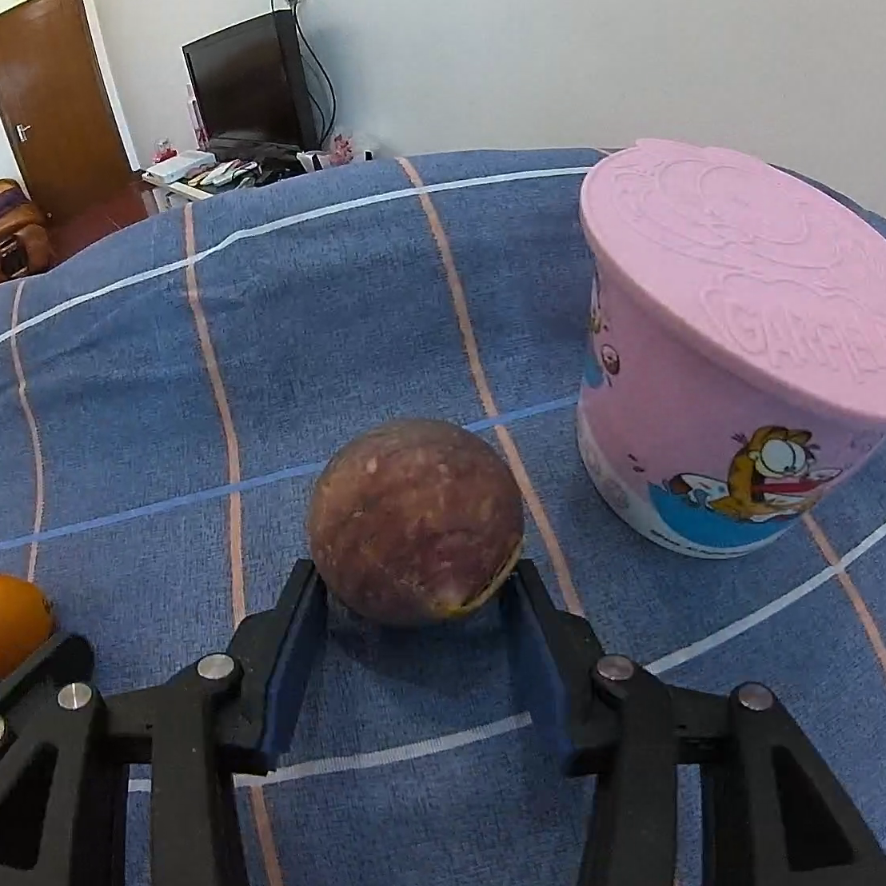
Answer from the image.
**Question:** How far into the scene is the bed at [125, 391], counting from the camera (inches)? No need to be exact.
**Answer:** 6 inches.

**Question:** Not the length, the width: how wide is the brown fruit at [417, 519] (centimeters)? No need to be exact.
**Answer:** 5 centimeters.

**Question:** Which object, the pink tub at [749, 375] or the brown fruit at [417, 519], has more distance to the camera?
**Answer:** The brown fruit.

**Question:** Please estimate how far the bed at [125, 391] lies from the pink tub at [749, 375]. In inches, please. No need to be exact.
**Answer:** 7 inches.

